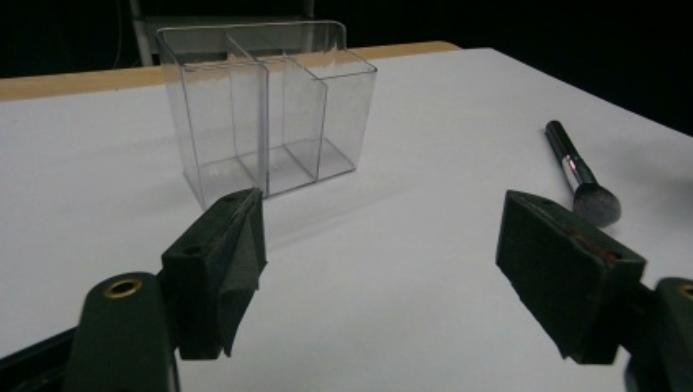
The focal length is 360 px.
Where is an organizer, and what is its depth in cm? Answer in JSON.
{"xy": [270, 85], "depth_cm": 20.0}
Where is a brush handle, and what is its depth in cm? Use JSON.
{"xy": [579, 173], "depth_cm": 31.0}
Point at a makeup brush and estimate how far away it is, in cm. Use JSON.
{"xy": [595, 201], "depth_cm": 28.0}
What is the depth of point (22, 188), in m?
0.23
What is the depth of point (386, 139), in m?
0.34
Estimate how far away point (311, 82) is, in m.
0.21
